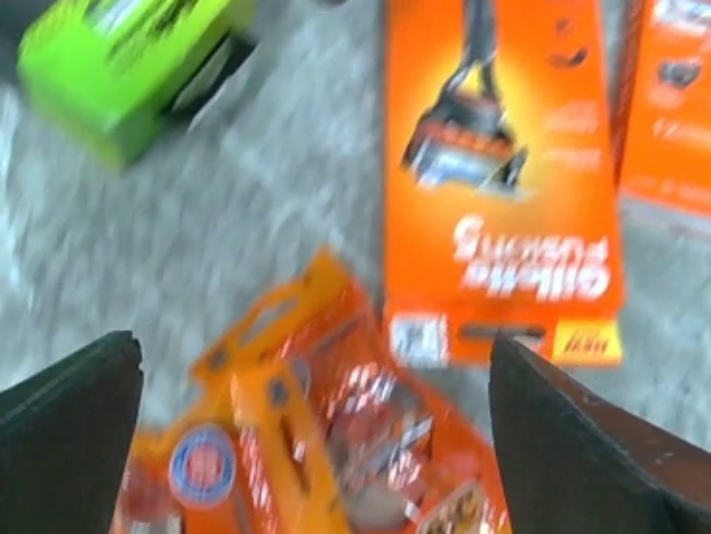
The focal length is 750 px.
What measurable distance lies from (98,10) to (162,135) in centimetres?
6.2

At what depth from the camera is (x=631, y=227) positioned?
13.64 inches

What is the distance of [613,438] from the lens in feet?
0.307

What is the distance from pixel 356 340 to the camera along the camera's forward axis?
29.3 centimetres

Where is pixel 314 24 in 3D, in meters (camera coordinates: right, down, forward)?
(-0.020, -0.119, 0.366)

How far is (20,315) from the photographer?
0.314 meters

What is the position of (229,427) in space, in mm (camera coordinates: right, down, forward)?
(-47, 59, 278)

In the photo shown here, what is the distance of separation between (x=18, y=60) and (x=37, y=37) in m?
0.012

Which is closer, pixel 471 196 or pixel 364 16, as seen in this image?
pixel 471 196

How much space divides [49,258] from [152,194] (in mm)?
52

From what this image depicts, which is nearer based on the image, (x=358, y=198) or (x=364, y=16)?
(x=358, y=198)

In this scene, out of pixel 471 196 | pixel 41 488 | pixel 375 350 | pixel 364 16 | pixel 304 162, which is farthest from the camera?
pixel 364 16

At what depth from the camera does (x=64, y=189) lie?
0.332 metres

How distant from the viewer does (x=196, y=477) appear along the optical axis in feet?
0.878

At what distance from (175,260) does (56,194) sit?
62mm

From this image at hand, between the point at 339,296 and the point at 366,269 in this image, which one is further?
the point at 366,269

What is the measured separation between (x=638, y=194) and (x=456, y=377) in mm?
111

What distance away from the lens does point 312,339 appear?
0.290 meters

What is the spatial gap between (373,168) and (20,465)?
0.265 meters

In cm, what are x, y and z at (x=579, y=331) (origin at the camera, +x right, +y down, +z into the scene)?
(9.2, 2.7, 31.2)

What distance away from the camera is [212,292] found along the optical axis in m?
0.323

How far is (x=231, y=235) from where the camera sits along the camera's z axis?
1.086 feet

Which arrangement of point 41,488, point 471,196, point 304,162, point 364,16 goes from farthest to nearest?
point 364,16, point 304,162, point 471,196, point 41,488
